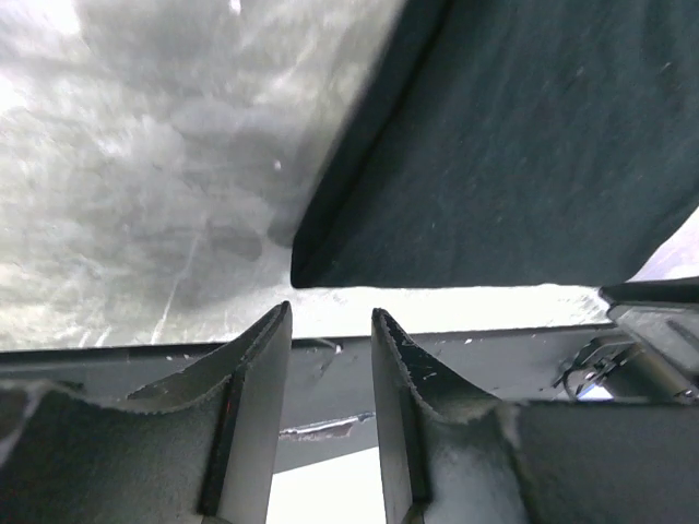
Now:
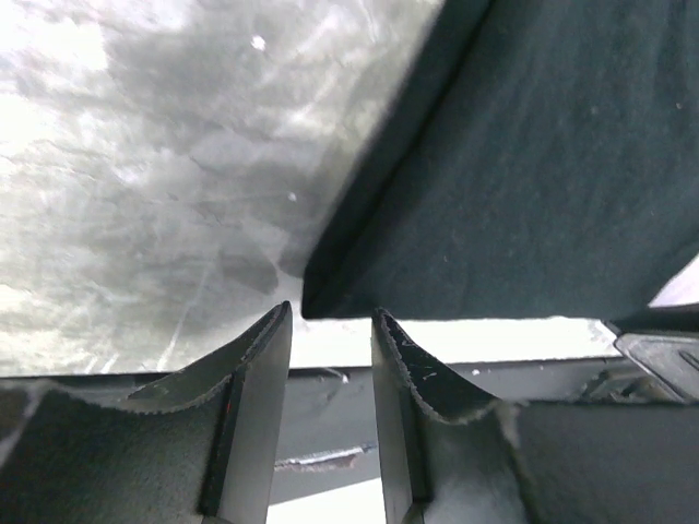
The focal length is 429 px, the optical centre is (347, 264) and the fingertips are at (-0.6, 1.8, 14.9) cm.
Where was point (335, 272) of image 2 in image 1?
[322, 241]
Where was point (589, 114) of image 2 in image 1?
[575, 75]
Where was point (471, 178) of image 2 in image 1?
[456, 142]
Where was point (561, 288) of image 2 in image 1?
[551, 254]
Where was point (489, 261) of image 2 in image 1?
[478, 227]
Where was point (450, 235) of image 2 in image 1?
[437, 201]
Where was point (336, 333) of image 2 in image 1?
[327, 302]
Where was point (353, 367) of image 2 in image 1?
[346, 337]
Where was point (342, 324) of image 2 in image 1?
[332, 293]
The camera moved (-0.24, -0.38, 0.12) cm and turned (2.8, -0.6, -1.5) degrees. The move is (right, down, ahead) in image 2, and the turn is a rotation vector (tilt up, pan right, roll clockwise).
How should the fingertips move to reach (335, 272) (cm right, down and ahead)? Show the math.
Match in image 1: (322, 241)
Lens distortion: small
Without the rotation = (322, 241) rotated by (-2.8, 0.6, 1.5) degrees = (327, 261)
Parallax in y = 261 - 272 = -11 px
Pixels from centre = 261 - 264 = -3 px
Depth = (focal length * move down - pixels from centre * move ahead) / parallax = (429 * (-0.38) - (-3) * 0.12) / (-11) = (-163.02 - (-0.36)) / (-11) = -162.66 / (-11) = 14.8 cm
Right of the camera = (x - centre x) * depth / focal length = (335 - 347) * 14.8 / 429 = -0.4 cm
Down from the camera = (y - centre y) * depth / focal length = (272 - 264) * 14.8 / 429 = 0.3 cm
Offset = (right, down, depth) - fingertips = (-0.4, 0.3, 14.8) - (-0.6, 1.8, 14.9) = (0.2, -1.5, -0.1) cm
Would the fingertips close on that exact spot? maybe
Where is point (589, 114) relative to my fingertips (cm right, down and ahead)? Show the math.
Match in image 1: (575, 75)
Lens distortion: small
Without the rotation = (575, 75) rotated by (-2.8, 0.6, 1.5) degrees = (581, 104)
Parallax in y = 104 - 114 = -10 px
Pixels from centre = 104 - 264 = -160 px
Depth = (focal length * move down - pixels from centre * move ahead) / parallax = (429 * (-0.38) - (-160) * 0.12) / (-10) = (-163.02 - (-19.2)) / (-10) = -143.82 / (-10) = 14.4 cm
Right of the camera = (x - centre x) * depth / focal length = (589 - 347) * 14.4 / 429 = 8.1 cm
Down from the camera = (y - centre y) * depth / focal length = (114 - 264) * 14.4 / 429 = -5.0 cm
Offset = (right, down, depth) - fingertips = (8.1, -5.0, 14.4) - (-0.6, 1.8, 14.9) = (8.7, -6.8, -0.5) cm
Would the fingertips close on that exact spot? no
